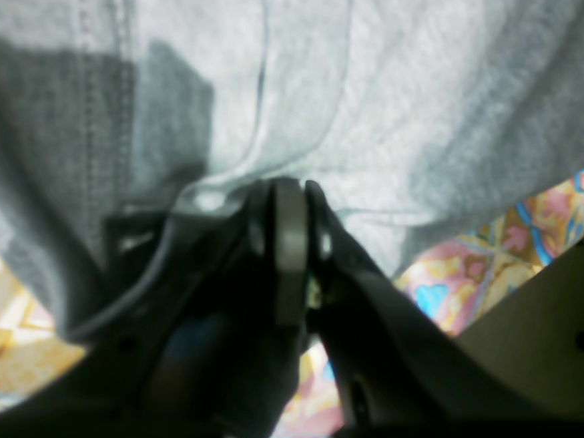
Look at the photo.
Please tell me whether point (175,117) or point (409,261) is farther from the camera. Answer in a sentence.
Comparing point (175,117) with point (409,261), the object at greater depth is point (409,261).
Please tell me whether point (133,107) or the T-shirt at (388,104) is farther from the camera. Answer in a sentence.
Comparing point (133,107) with the T-shirt at (388,104), the object at greater depth is the T-shirt at (388,104).
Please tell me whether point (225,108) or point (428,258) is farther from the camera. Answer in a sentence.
Comparing point (225,108) with point (428,258), the object at greater depth is point (428,258).
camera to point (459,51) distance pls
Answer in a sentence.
Point (459,51) has a depth from the camera of 129mm.
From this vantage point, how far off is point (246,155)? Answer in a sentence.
Point (246,155) appears at a camera distance of 113mm.
